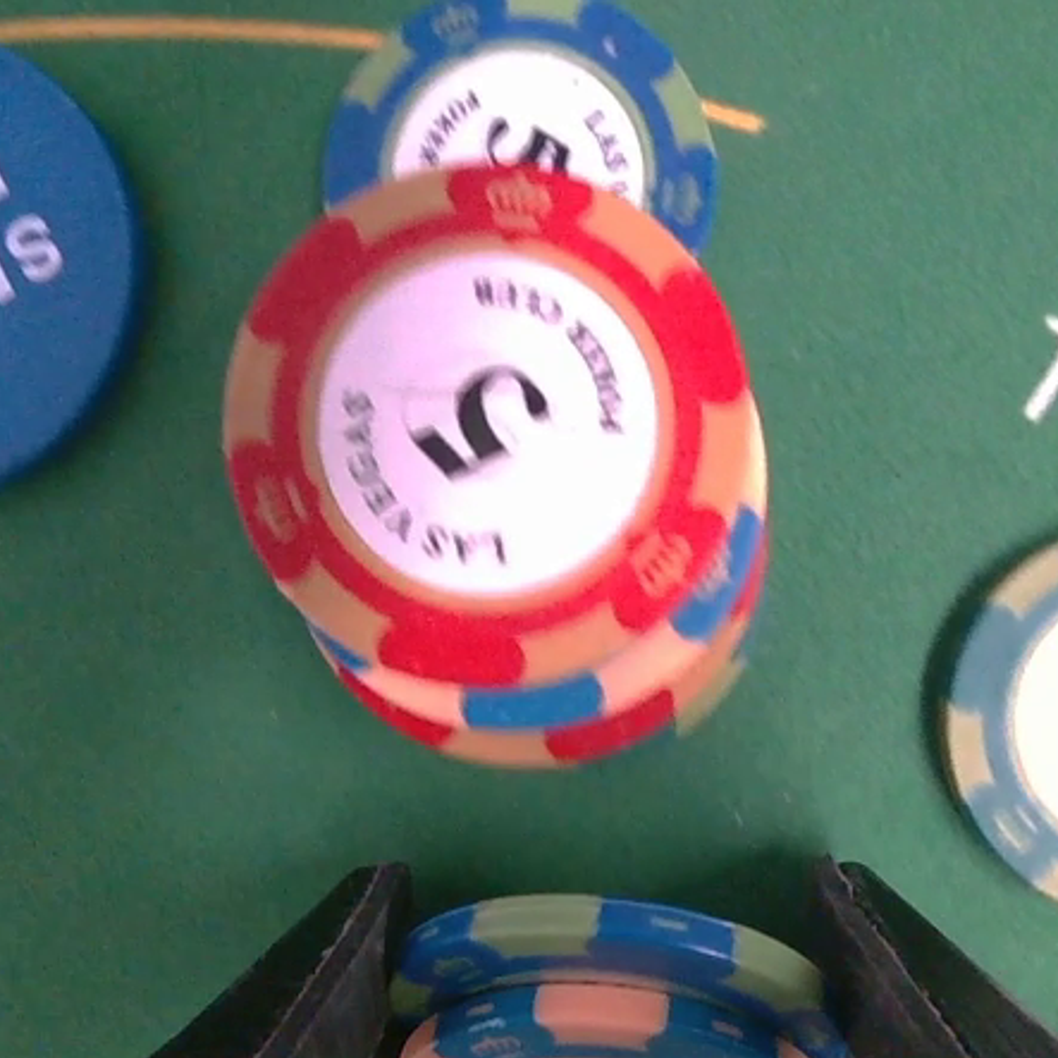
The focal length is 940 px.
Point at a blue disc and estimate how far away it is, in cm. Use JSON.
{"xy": [574, 89], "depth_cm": 9.4}
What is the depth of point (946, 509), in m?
0.097
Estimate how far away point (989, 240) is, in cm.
9.6
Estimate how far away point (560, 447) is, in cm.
7.0
